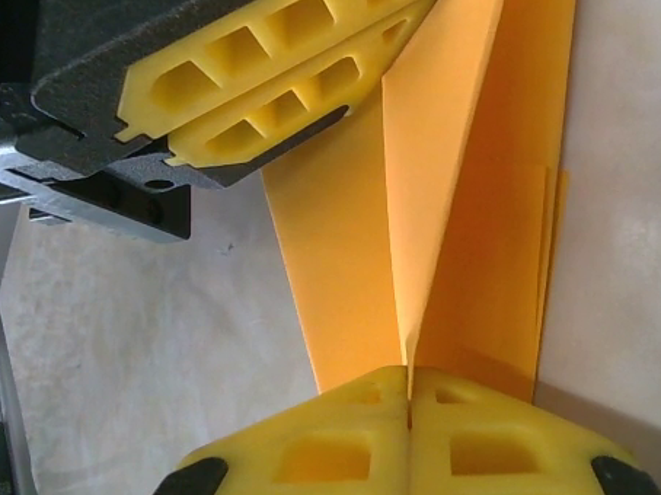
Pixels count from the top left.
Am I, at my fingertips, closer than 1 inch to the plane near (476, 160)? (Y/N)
N
